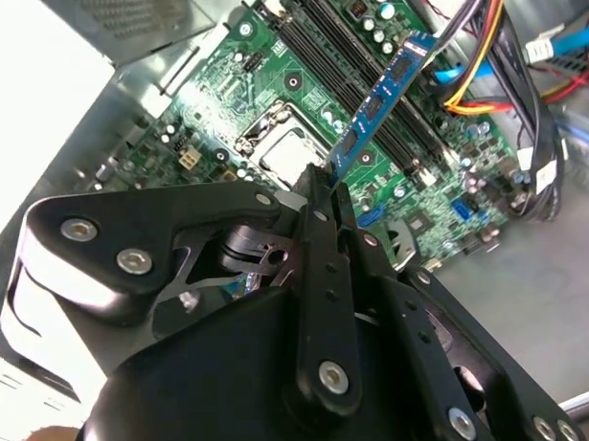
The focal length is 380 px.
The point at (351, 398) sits 62 mm from the camera.
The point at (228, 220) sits 100 mm from the camera.
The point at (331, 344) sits 71 mm from the camera.
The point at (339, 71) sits 240 mm from the camera.
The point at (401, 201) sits 292 mm from the camera.
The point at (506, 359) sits 97 mm from the camera.
